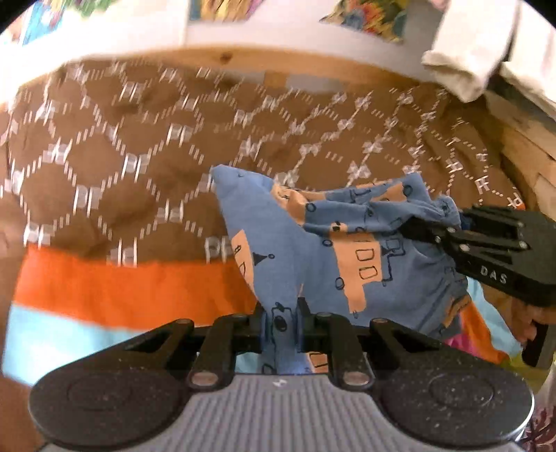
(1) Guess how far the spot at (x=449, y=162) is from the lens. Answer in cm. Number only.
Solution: 35.5
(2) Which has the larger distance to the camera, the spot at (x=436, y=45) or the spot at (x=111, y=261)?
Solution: spot at (x=436, y=45)
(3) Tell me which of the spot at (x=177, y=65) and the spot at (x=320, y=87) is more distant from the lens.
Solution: spot at (x=320, y=87)
